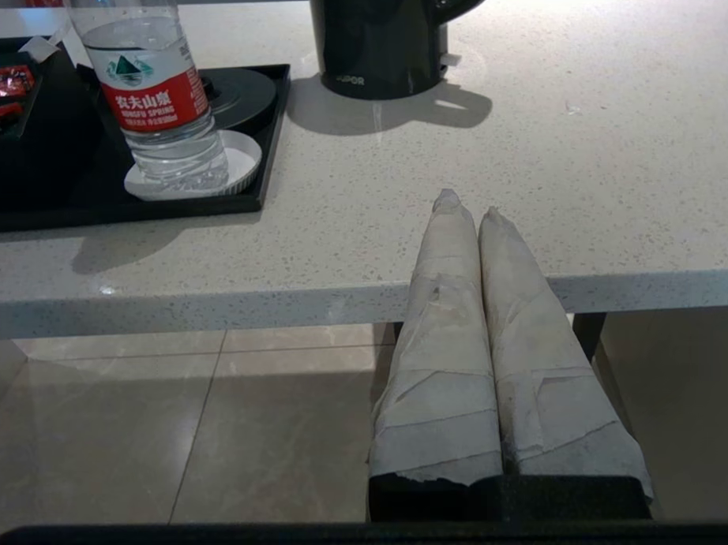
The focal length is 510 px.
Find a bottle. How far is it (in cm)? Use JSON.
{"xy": [123, 7], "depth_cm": 30.5}
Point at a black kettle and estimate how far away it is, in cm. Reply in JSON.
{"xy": [379, 15], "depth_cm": 46.9}
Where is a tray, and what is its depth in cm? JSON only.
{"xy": [99, 204], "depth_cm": 39.6}
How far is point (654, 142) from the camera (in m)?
0.463
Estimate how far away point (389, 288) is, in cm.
33.7
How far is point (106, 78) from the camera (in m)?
0.328
